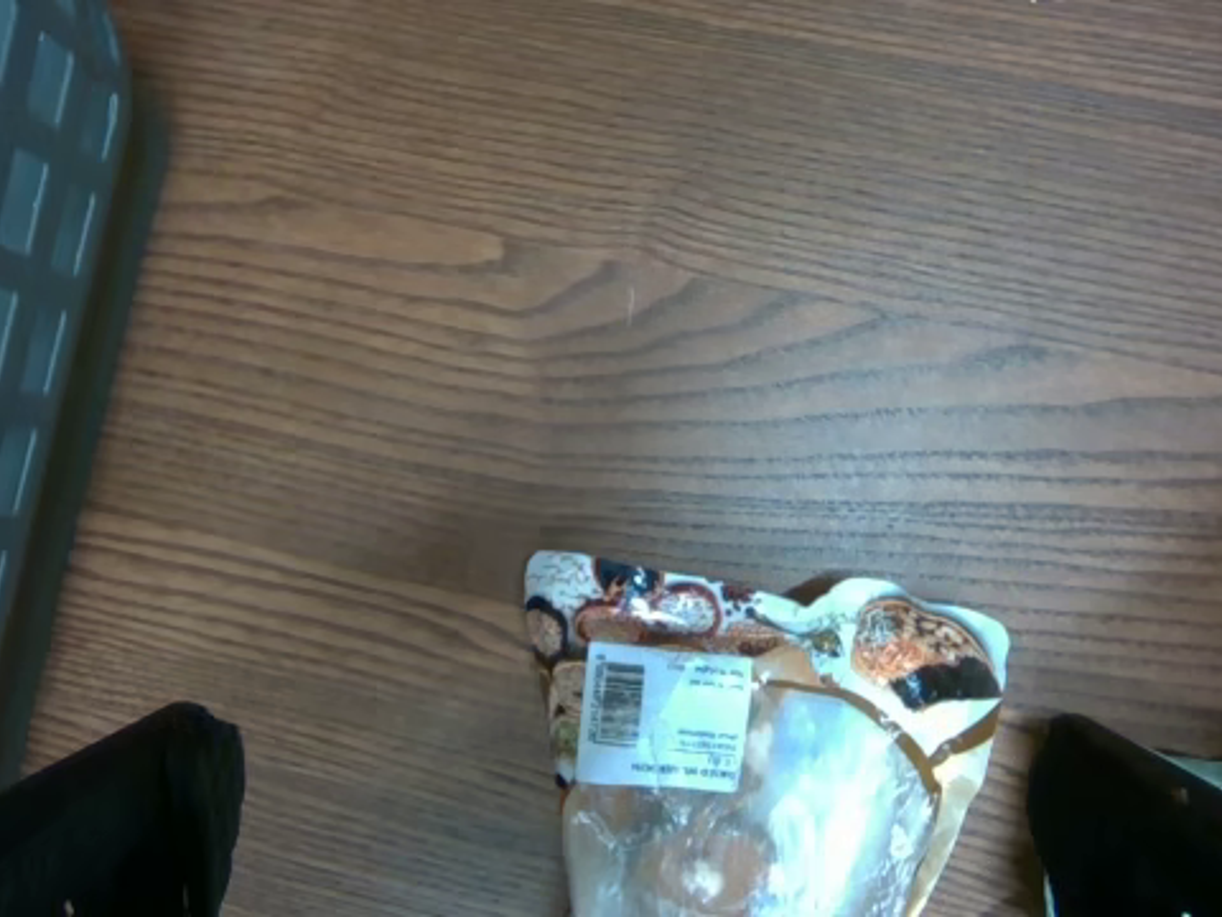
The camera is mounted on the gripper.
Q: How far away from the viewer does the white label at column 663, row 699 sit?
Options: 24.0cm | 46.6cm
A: 24.0cm
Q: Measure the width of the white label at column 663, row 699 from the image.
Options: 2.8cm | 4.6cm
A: 4.6cm
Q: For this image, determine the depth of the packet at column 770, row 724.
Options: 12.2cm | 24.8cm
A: 24.8cm
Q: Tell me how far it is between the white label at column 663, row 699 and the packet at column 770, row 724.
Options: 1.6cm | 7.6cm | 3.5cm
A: 3.5cm
